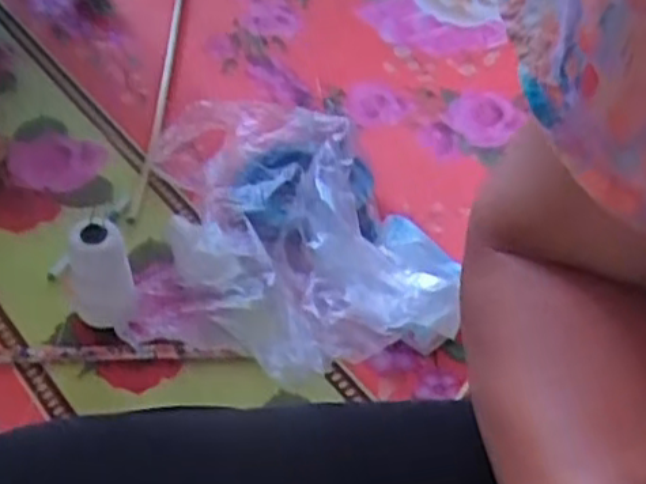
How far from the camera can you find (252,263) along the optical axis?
792 mm

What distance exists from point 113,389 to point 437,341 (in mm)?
293

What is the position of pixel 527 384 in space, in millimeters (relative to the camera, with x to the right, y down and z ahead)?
(69, 48, 298)

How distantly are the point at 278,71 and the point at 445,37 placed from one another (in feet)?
0.784

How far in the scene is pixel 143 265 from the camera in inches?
33.43

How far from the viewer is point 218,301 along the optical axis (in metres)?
0.772

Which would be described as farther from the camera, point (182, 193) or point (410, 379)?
point (182, 193)

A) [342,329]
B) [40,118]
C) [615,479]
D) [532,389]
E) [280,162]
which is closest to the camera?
[615,479]

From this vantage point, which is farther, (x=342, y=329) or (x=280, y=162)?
(x=280, y=162)

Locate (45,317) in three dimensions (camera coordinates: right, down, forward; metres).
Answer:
(-0.266, 0.072, 0.867)

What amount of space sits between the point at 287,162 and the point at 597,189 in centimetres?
63.0

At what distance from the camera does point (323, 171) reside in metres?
0.787

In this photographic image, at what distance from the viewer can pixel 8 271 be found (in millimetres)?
912

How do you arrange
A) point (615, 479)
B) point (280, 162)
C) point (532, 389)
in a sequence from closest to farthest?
point (615, 479) → point (532, 389) → point (280, 162)

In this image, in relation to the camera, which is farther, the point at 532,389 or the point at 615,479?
the point at 532,389

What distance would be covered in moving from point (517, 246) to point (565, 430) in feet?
0.242

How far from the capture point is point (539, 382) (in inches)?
11.63

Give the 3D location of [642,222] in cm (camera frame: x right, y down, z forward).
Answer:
(10.1, -0.6, 28.0)

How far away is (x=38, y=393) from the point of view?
78.9 cm

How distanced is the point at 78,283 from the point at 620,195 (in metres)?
0.610

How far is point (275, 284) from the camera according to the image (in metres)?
0.772

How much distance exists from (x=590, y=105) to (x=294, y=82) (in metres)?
0.764

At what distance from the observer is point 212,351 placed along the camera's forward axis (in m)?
0.790
